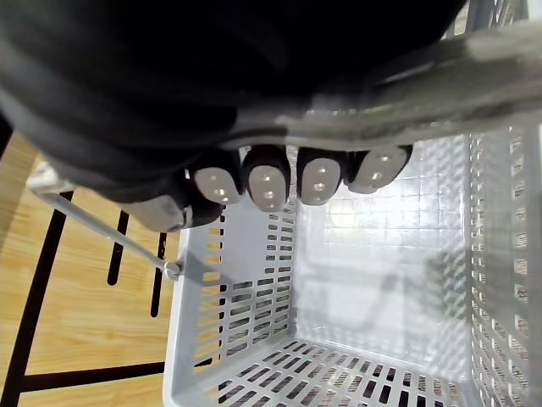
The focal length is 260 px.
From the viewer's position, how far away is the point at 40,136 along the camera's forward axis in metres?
0.052

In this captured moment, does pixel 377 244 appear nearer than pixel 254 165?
No

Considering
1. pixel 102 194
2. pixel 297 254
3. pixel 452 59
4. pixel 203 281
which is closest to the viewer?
pixel 452 59

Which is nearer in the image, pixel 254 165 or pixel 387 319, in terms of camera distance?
pixel 254 165

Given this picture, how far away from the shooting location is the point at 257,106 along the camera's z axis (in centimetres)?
5.8

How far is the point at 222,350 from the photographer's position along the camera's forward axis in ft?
0.846

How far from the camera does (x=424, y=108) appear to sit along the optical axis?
4.9cm

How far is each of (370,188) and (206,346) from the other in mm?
222

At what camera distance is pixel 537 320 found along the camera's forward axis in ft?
0.378

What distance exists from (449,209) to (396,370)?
0.183 meters

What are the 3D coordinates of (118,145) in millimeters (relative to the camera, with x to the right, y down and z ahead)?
(-31, -14, 55)

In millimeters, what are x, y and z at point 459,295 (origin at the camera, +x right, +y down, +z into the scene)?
(205, 86, 268)

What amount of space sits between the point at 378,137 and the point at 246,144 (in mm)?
32

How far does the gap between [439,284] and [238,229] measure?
0.228 meters

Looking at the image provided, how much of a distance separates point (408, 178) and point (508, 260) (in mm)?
170

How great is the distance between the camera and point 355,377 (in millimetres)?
257

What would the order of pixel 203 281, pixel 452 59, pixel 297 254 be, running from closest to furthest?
1. pixel 452 59
2. pixel 203 281
3. pixel 297 254

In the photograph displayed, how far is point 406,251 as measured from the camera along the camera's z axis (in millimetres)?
301

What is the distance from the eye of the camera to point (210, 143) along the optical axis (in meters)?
0.062

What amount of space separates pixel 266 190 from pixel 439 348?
0.979ft

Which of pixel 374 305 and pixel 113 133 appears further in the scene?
pixel 374 305

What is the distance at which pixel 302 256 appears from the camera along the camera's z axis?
0.363 meters

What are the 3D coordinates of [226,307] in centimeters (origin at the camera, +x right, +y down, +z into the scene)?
(-3.9, 9.7, 26.3)
